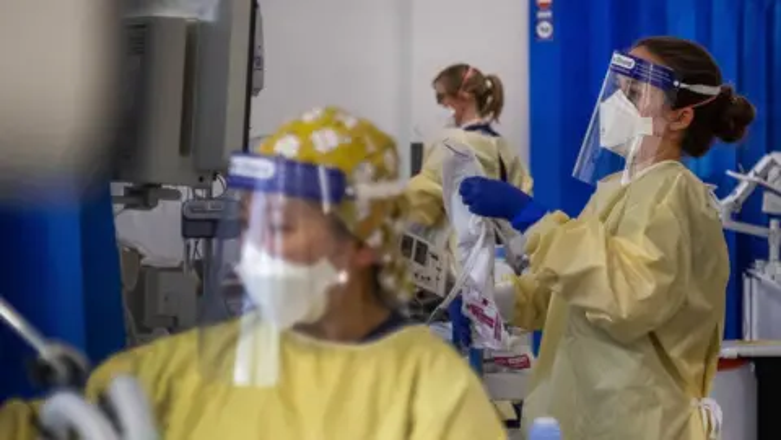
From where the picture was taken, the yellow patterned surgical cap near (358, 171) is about 162 centimeters away.
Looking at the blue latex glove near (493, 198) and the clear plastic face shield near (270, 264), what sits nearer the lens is the clear plastic face shield.
